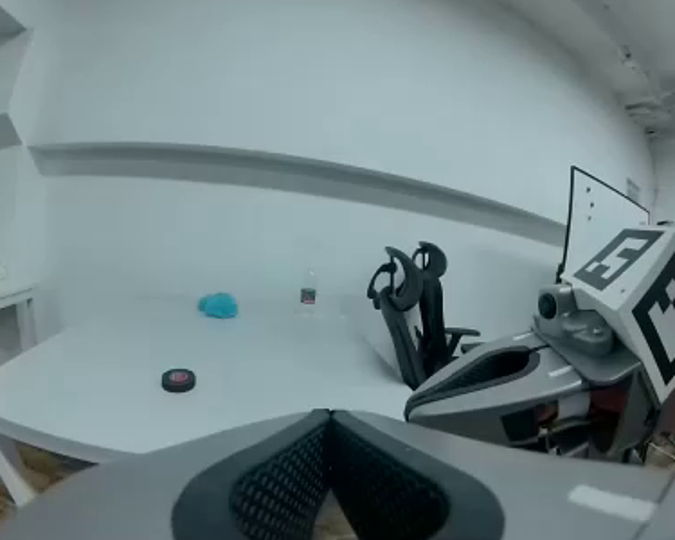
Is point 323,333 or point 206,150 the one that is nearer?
point 323,333

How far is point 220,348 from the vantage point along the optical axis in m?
0.718

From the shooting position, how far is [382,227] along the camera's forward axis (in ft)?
5.000

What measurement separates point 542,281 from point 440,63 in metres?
1.743

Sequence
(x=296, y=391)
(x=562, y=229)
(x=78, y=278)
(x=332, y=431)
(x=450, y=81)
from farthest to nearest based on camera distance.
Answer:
(x=562, y=229)
(x=450, y=81)
(x=78, y=278)
(x=296, y=391)
(x=332, y=431)

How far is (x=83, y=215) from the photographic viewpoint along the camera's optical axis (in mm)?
1119

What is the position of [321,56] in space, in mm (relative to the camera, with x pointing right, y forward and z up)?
(-74, 1201, 1096)

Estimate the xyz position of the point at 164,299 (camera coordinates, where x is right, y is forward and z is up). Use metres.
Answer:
(-0.782, 1.096, -0.129)

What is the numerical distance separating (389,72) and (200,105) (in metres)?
0.985

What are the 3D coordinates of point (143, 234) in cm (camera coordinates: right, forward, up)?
(-99.6, 121.2, 19.2)

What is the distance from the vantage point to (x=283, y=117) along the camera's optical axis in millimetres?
1197

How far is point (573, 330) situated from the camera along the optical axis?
14.0cm

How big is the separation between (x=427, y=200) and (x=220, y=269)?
4.047 ft

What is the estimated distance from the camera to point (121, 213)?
1.174 metres

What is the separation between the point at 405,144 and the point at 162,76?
1277 millimetres

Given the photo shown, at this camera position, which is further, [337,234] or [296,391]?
[337,234]

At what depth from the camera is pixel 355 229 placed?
4.876 feet

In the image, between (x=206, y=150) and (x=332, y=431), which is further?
(x=206, y=150)

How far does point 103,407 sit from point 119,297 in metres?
1.122

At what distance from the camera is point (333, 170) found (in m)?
1.418

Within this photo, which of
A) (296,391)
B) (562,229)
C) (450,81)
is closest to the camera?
(296,391)

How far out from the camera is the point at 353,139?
1.288 meters

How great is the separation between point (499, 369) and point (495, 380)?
0.033m
